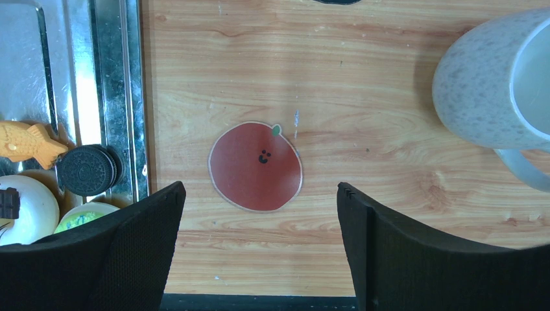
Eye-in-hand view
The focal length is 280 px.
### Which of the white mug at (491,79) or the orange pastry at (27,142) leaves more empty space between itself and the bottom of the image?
The white mug

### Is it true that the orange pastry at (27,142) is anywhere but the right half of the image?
Yes

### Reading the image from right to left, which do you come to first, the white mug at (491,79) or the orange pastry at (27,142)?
The white mug

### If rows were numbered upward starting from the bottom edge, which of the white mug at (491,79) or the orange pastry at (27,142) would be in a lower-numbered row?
The orange pastry

